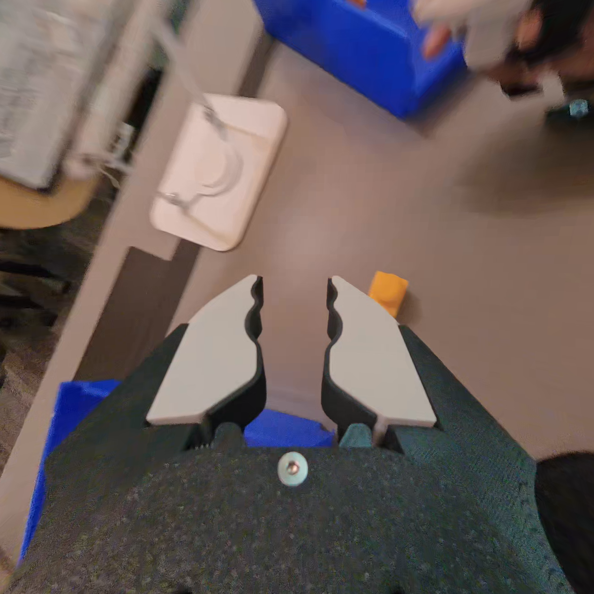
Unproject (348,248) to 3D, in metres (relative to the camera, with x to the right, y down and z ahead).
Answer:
(0.064, -0.060, 0.308)

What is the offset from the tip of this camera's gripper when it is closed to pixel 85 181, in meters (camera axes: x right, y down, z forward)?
(-0.187, -0.094, 0.078)

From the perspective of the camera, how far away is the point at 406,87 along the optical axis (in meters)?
0.255

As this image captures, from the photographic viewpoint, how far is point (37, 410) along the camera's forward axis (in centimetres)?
41.9

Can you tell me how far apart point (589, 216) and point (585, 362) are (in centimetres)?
14.1

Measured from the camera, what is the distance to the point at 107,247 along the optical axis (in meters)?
0.422

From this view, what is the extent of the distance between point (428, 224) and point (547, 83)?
0.189 metres

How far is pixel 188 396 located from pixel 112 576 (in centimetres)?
3.3

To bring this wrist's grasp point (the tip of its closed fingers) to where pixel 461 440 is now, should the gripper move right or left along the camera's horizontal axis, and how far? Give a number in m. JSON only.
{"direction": "right", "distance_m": 0.039}

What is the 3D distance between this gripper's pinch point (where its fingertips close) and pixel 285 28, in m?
0.397

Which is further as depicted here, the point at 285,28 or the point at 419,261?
the point at 285,28

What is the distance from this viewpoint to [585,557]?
0.203m

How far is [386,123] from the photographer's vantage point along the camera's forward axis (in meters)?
0.312

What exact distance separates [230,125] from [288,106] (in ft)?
0.298

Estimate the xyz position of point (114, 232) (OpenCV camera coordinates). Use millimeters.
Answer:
(-308, -109, 421)

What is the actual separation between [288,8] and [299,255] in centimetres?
29.0

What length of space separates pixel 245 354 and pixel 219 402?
0.018 meters

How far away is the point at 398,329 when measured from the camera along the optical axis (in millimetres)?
91

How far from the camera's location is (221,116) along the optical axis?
15.00 inches

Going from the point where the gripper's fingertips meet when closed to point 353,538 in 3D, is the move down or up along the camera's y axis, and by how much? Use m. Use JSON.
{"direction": "down", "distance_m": 0.049}

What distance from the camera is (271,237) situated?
34.0cm

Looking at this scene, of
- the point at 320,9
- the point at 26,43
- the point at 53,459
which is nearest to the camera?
the point at 26,43

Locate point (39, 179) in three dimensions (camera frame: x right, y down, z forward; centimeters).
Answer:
(-20.6, -9.4, 20.0)

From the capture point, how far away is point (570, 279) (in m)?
0.243

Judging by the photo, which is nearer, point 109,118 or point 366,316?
point 366,316

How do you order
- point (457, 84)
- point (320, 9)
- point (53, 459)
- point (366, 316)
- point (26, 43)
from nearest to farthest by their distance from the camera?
point (366, 316), point (26, 43), point (53, 459), point (320, 9), point (457, 84)

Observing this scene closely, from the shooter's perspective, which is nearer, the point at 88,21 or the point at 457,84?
the point at 88,21
